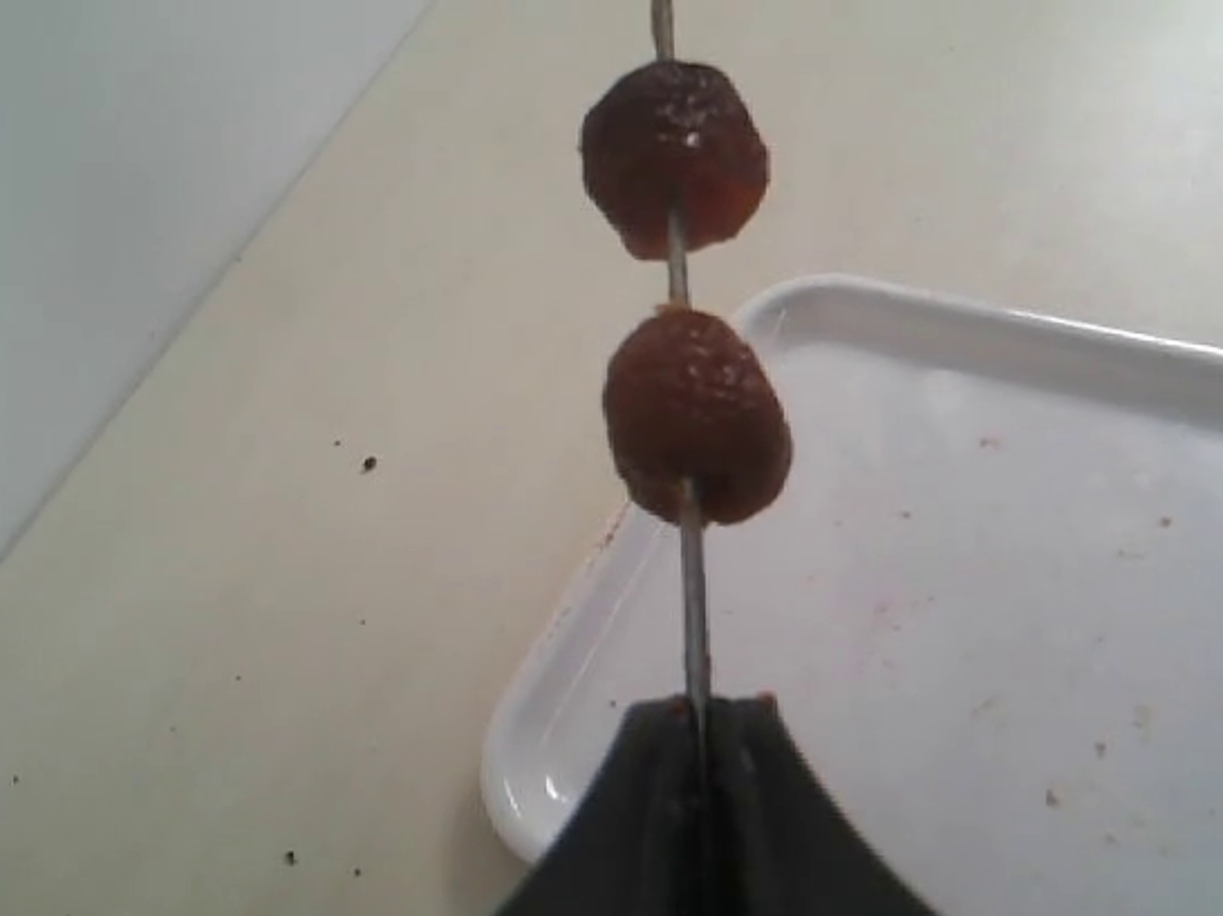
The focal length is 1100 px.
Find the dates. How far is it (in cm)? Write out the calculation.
Location: (677, 157)
Edge pixels: (629, 75), (713, 243)
Apparent size = √((713 − 629)² + (243 − 75)²) = 188 px
Physical size ≈ 2.3 cm
Depth = focal length × physical size / apparent size = 1100 × 2.3 / 188 = 13.5 cm
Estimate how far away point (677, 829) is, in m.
0.09
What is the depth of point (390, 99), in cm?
48.3
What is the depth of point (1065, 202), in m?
0.36
